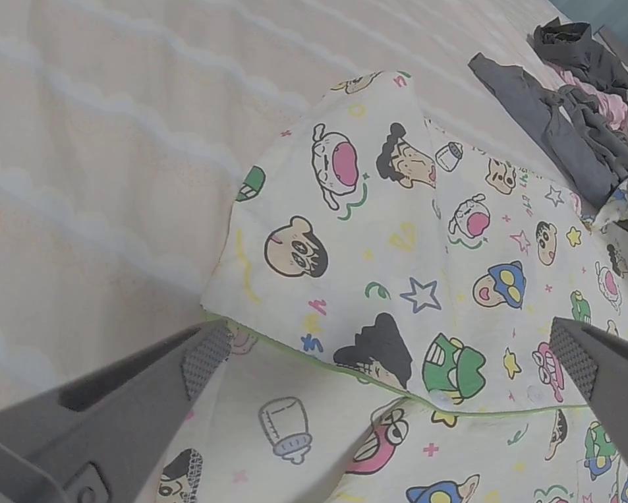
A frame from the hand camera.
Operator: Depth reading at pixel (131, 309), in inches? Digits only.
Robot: 6.8
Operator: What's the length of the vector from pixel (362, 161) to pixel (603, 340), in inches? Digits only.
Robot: 7.8
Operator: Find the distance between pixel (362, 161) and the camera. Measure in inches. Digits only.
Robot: 9.4
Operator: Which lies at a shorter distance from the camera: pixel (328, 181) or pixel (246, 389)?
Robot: pixel (246, 389)
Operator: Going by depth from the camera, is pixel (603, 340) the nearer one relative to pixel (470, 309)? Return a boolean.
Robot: true
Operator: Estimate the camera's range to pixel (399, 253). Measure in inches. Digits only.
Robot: 9.1
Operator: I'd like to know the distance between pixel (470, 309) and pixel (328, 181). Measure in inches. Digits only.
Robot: 5.4
